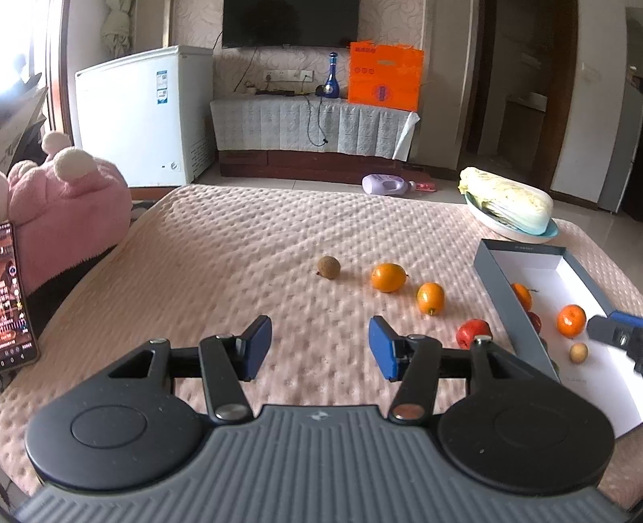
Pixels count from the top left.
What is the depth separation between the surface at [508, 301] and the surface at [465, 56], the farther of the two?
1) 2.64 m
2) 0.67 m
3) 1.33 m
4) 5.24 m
3)
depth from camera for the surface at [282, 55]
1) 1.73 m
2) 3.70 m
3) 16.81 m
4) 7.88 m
1)
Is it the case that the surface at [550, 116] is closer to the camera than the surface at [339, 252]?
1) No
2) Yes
1)
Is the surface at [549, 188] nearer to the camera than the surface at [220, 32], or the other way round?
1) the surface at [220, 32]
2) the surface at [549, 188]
1)
